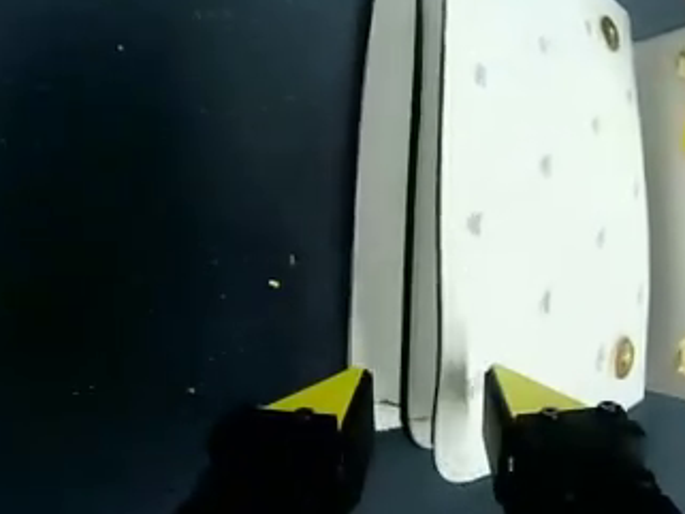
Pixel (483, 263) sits 12.1 centimeters from the camera.
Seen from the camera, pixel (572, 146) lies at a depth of 14.2 centimeters.
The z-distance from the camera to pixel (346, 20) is 16.7 centimeters.
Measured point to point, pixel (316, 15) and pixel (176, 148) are 7.7 centimeters apart.
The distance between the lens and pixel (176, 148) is 13.8 centimeters.
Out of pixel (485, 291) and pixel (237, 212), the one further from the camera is pixel (237, 212).
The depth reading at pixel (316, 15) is 16.1 centimeters.
